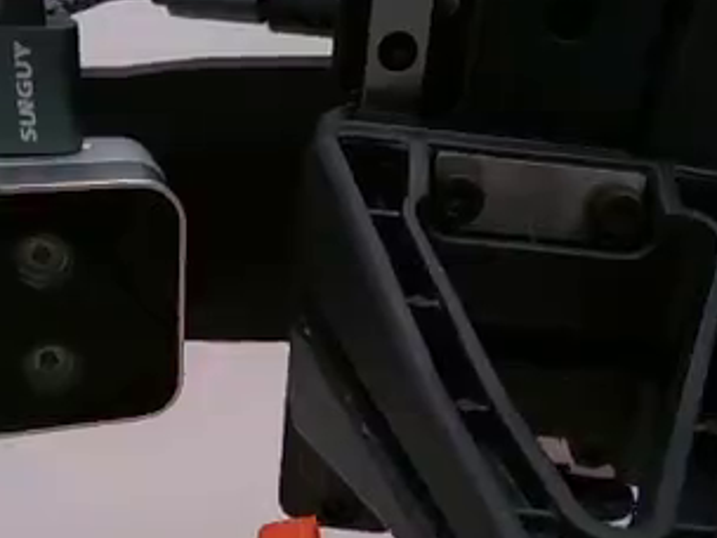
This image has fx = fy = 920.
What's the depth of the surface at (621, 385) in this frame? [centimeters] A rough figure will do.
Depth: 13 centimeters.
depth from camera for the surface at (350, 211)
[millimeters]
Around 112 millimeters.
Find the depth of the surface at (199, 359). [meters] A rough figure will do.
Estimated at 0.89 meters.
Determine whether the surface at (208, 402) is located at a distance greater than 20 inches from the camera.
Yes.
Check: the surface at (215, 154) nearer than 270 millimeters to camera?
Yes.
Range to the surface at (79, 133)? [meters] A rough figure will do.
The depth is 0.14 meters.
